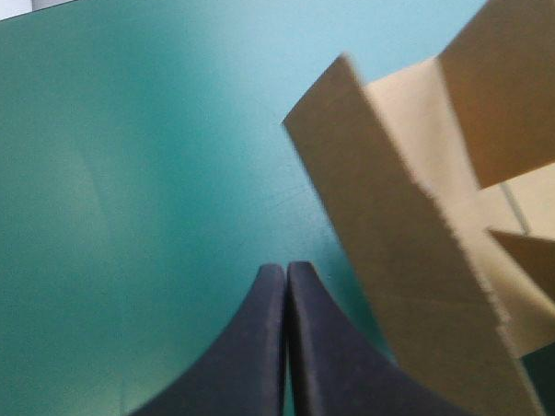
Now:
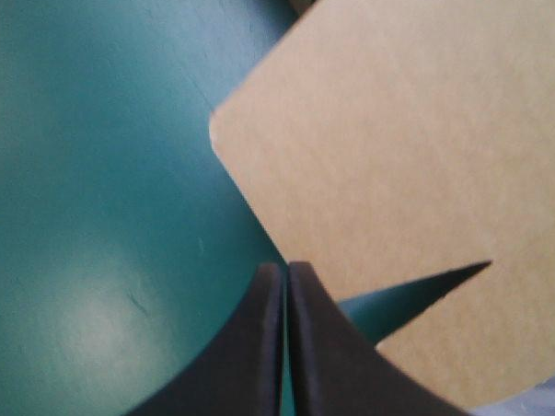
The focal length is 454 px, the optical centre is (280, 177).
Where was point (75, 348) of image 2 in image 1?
out of view
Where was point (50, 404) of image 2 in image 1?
out of view
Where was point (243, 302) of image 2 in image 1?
on the gripper
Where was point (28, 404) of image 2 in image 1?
out of view
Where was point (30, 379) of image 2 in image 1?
out of view
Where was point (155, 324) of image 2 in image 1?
out of view
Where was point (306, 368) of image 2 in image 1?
on the gripper
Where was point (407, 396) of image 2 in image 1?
on the gripper
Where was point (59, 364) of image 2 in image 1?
out of view
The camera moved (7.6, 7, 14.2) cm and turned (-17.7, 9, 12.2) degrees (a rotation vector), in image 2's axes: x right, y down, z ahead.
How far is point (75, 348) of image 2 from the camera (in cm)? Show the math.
Match in image 1: out of view, so can't triangulate
Estimated depth: about 28.7 cm
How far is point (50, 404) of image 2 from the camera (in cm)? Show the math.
Match in image 1: out of view, so can't triangulate
Estimated depth: about 28.5 cm
